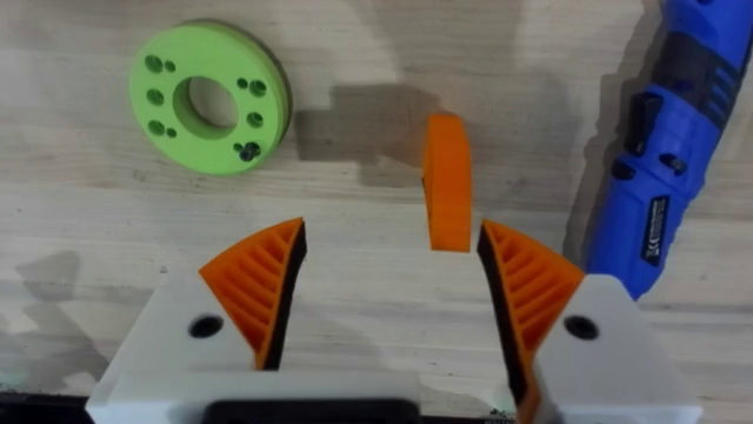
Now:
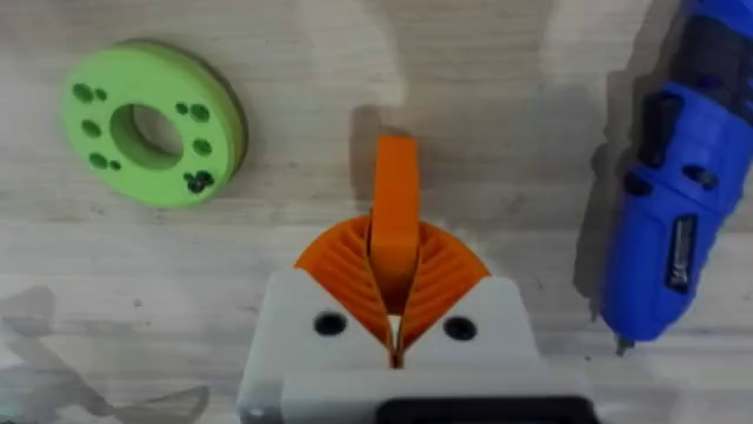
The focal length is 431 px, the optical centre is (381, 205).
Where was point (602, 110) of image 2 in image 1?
[596, 107]
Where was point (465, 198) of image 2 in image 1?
[475, 179]
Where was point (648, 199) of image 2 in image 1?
[631, 182]
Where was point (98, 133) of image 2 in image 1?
[161, 102]
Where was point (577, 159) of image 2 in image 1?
[572, 148]
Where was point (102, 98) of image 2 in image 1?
[171, 70]
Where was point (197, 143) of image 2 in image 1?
[250, 115]
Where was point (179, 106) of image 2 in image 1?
[240, 81]
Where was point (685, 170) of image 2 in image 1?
[661, 158]
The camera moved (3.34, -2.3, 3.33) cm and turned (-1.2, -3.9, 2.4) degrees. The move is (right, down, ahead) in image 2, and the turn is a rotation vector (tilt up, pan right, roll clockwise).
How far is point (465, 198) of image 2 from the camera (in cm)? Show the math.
Match in image 1: (475, 179)
Lens distortion: small
Corrected for the turn = (475, 179) rotated by (1.2, 3.9, -2.4) degrees = (505, 165)
Disparity in x = 505 - 465 = 40 px
Pixels from centre = 505 - 381 = 124 px
Depth = (focal length * move right - pixels from centre * move ahead) / disparity = (431 * 3.34 - 124 * 3.33) / 40 = (1439.54 - 412.92) / 40 = 1026.62 / 40 = 25.7 cm
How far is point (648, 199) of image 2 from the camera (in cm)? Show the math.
Match in image 1: (631, 182)
Lens distortion: small
Corrected for the turn = (631, 182) rotated by (1.2, 3.9, -2.4) degrees = (671, 160)
Disparity in y = 160 - 199 = -39 px
Pixels from centre = 160 - 205 = -45 px
Depth = (focal length * move down - pixels from centre * move ahead) / disparity = (431 * (-2.3) - (-45) * 3.33) / (-39) = (-991.3 - (-149.85)) / (-39) = -841.45 / (-39) = 21.6 cm
